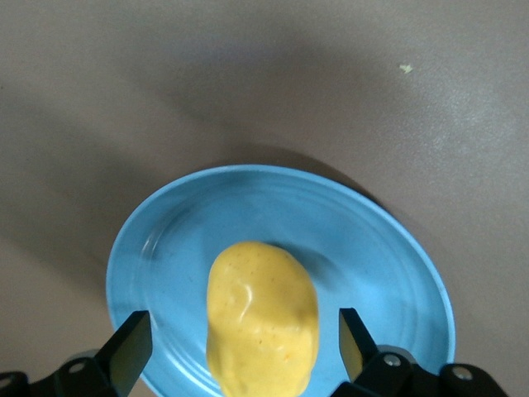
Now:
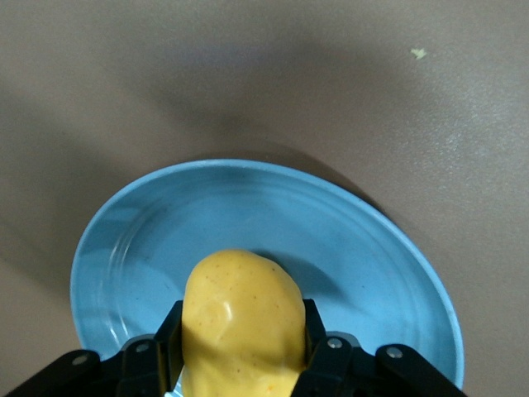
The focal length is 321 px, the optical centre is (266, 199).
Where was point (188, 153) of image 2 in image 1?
[207, 160]
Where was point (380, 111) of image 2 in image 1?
[375, 118]
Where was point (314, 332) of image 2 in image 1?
on the gripper
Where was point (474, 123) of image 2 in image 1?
[456, 126]
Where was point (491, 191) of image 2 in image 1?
[474, 184]
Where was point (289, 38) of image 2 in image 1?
[294, 58]
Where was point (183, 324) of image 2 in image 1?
[210, 305]
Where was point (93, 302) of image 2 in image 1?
[126, 295]
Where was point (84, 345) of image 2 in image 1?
hidden
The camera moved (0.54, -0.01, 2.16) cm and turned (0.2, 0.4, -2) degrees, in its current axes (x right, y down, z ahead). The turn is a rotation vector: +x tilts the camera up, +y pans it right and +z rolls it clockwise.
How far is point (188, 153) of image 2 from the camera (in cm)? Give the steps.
Match in image 1: (207, 160)
Lens distortion: small
Corrected for the turn = (207, 160) rotated by (-0.2, -0.4, 2) degrees = (206, 159)
Shift in x = 206 - 188 = 18 px
Pixels from centre = 206 - 266 = -60 px
Depth = (focal length · move right - pixels from centre · move ahead) / shift = (321 · 0.54 - (-60) · 2.16) / 18 = (173.34 - (-129.6)) / 18 = 302.94 / 18 = 16.8 cm
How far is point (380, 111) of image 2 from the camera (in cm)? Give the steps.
Match in image 1: (375, 118)
Lens distortion: small
Corrected for the turn = (375, 118) rotated by (-0.2, -0.4, 2) degrees = (375, 123)
Shift in y = 123 - 111 = 12 px
Pixels from centre = 123 - 199 = -76 px
Depth = (focal length · move down - pixels from centre · move ahead) / shift = (321 · (-0.01) - (-76) · 2.16) / 12 = (-3.21 - (-164.16)) / 12 = 160.95 / 12 = 13.4 cm
